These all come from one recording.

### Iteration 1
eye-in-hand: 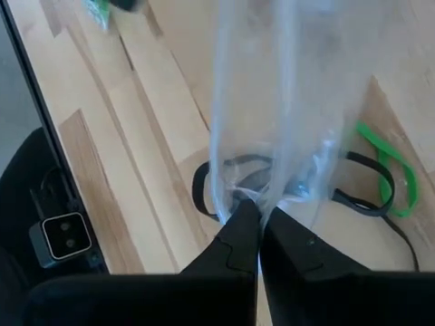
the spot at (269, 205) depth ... 0.098 meters

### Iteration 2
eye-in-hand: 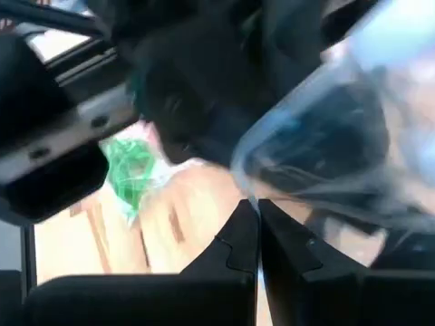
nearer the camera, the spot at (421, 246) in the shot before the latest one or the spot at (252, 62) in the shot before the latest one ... the spot at (421, 246) in the shot before the latest one
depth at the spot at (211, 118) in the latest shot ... 0.102 meters
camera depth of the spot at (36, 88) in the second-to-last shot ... 0.373 meters
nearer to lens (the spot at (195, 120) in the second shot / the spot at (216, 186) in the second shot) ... the spot at (195, 120) in the second shot
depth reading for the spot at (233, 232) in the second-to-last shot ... 0.077 meters
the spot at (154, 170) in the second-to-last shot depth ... 0.294 meters
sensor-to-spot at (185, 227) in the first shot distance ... 0.281 meters
